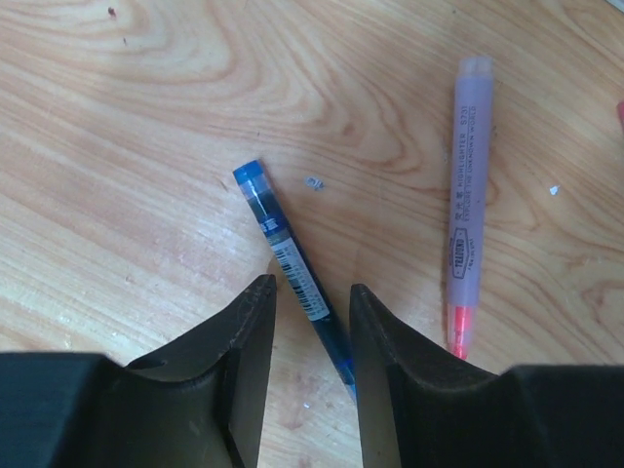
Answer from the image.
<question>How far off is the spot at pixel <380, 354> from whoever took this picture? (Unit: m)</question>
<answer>about 0.083 m</answer>
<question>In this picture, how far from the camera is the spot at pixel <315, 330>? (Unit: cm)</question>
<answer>about 15.3 cm</answer>
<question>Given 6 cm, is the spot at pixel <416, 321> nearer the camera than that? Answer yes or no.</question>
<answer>no</answer>
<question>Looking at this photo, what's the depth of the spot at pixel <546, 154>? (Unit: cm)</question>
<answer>about 14.2 cm</answer>
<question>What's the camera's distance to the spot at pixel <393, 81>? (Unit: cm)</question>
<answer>about 13.9 cm</answer>
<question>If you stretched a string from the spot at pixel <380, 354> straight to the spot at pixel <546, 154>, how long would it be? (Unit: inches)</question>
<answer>about 4.0 in</answer>
